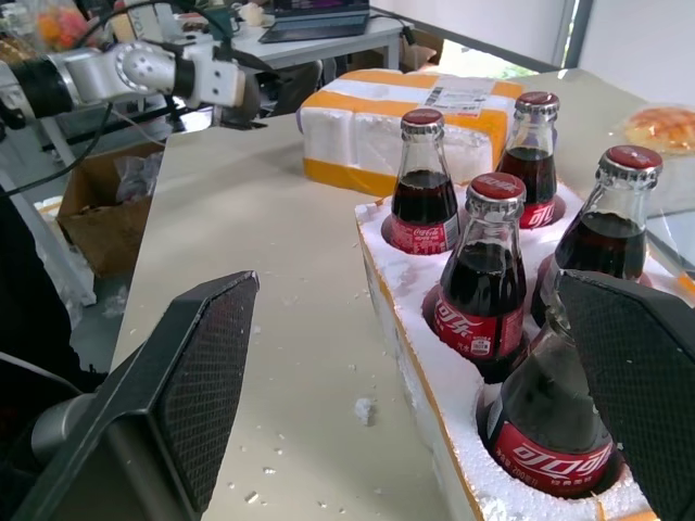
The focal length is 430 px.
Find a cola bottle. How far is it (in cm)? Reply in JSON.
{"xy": [479, 308], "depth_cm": 23.4}
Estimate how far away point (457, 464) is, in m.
0.190
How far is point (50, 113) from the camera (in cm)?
44.7
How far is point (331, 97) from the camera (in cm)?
54.9
